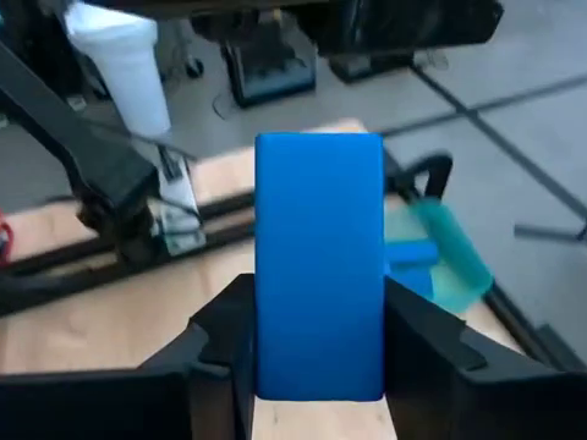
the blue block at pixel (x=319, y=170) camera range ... 0.091 meters
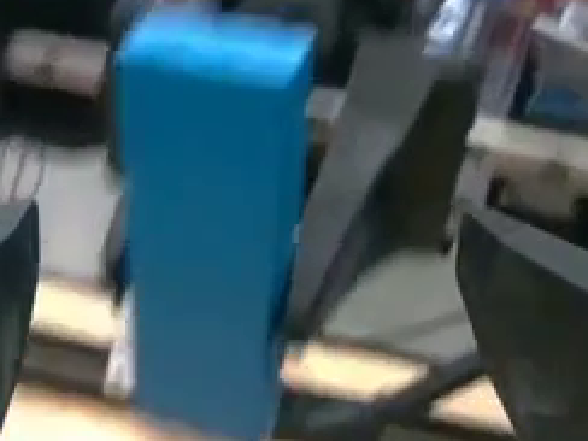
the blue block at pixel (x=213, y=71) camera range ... 0.123 meters
